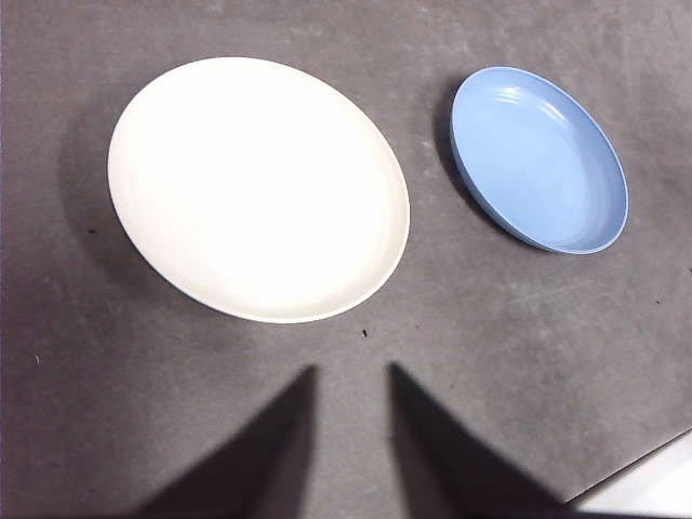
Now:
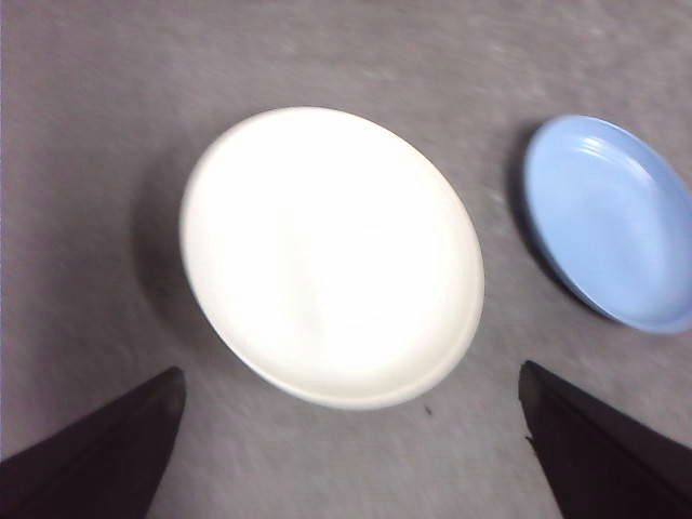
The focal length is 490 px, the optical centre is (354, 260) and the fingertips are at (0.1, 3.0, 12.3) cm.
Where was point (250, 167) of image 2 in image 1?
[178, 112]
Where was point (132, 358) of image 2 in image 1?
[63, 292]
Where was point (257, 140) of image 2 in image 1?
[184, 85]
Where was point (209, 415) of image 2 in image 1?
[144, 343]
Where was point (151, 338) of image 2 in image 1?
[82, 273]
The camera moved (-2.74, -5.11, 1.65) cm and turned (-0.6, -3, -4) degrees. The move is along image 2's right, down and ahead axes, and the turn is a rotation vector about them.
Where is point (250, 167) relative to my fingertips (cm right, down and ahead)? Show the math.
Same point in image 1: (178, 112)
Lens distortion: small
Without the rotation = (178, 112) rotated by (0.6, 3, 4) degrees = (217, 98)
Shift in y = 98 - 167 = -69 px
Pixels from centre = 98 - 260 = -162 px
Depth = (focal length * move down - pixels from centre * move ahead) / shift = (490 * (-5.11) - (-162) * 1.65) / (-69) = (-2503.9 - (-267.3)) / (-69) = -2236.6 / (-69) = 32.4 cm
Right of the camera = (x - centre x) * depth / focal length = (250 - 354) * 32.4 / 490 = -6.9 cm
Down from the camera = (y - centre y) * depth / focal length = (167 - 260) * 32.4 / 490 = -6.1 cm
Offset = (right, down, depth) - fingertips = (-6.9, -6.1, 32.4) - (0.1, 3.0, 12.3) = (-7.0, -9.1, 20.1) cm
Between the fingers? no
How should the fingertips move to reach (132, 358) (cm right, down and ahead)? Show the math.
Same point in image 1: (63, 292)
Lens distortion: small
Without the rotation = (63, 292) rotated by (0.6, 3, 4) degrees = (95, 267)
Shift in y = 267 - 358 = -91 px
Pixels from centre = 267 - 260 = 7 px
Depth = (focal length * move down - pixels from centre * move ahead) / shift = (490 * (-5.11) - 7 * 1.65) / (-91) = (-2503.9 - 11.55) / (-91) = -2515.45 / (-91) = 27.6 cm
Right of the camera = (x - centre x) * depth / focal length = (132 - 354) * 27.6 / 490 = -12.5 cm
Down from the camera = (y - centre y) * depth / focal length = (358 - 260) * 27.6 / 490 = 5.5 cm
Offset = (right, down, depth) - fingertips = (-12.5, 5.5, 27.6) - (0.1, 3.0, 12.3) = (-12.6, 2.5, 15.3) cm
Between the fingers? no
